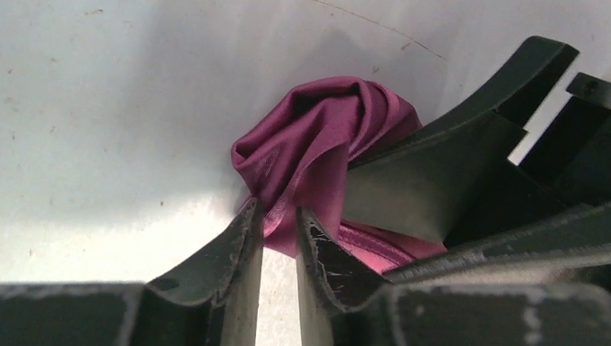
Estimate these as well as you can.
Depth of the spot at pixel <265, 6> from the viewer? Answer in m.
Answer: Roughly 0.139 m from the viewpoint.
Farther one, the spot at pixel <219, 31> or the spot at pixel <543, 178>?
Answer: My answer is the spot at pixel <543, 178>.
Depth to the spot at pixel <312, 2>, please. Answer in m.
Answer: That's 0.148 m.
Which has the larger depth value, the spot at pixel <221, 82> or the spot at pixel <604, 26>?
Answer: The farther one is the spot at pixel <604, 26>.
